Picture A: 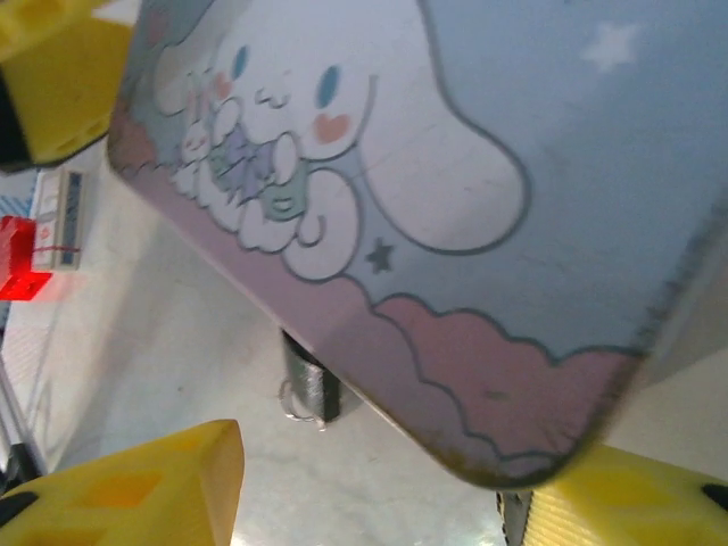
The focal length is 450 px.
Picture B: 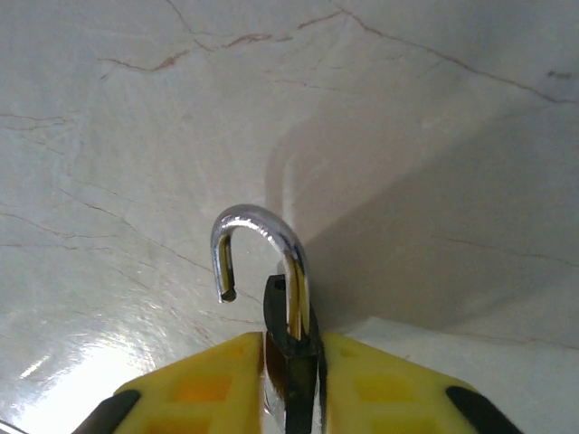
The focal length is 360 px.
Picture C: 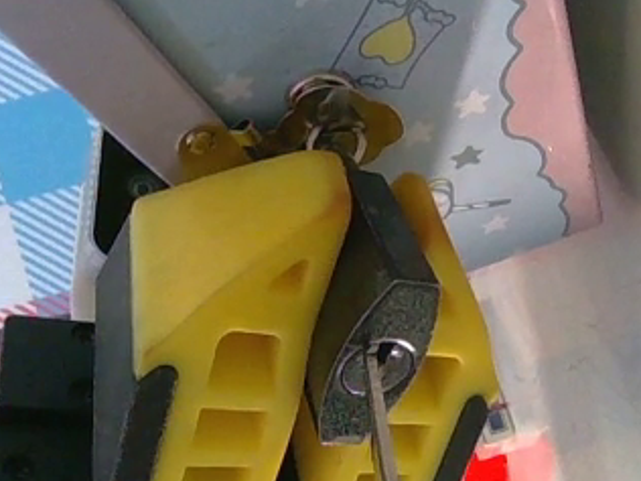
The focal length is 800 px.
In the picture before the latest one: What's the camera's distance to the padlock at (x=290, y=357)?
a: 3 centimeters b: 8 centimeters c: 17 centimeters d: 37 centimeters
b: 8 centimeters

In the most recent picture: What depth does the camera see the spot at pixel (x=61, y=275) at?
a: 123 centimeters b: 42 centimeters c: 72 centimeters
c: 72 centimeters

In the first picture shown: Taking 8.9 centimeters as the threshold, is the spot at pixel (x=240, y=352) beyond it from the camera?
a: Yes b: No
a: Yes

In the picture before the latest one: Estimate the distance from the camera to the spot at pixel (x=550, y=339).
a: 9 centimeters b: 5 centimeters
a: 9 centimeters

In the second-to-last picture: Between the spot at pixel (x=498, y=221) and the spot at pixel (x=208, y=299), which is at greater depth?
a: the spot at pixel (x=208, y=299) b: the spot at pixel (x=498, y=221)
a: the spot at pixel (x=208, y=299)

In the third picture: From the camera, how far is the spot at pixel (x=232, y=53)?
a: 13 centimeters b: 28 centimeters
a: 13 centimeters

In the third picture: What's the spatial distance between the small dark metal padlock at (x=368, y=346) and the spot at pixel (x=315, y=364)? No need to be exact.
1 centimeter

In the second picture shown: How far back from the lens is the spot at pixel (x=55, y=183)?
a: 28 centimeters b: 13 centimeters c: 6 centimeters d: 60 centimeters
b: 13 centimeters

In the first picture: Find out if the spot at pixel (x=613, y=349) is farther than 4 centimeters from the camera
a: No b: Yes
b: Yes

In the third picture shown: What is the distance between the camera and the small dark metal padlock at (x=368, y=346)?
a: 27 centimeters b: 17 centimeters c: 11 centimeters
c: 11 centimeters

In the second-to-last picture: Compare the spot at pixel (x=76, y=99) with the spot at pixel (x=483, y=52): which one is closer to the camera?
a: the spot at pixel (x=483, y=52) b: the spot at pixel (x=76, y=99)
a: the spot at pixel (x=483, y=52)

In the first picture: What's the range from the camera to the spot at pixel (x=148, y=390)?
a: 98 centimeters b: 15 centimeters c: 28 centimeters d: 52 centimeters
c: 28 centimeters

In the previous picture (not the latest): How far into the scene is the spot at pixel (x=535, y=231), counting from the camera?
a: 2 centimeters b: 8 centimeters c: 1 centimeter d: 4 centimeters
b: 8 centimeters

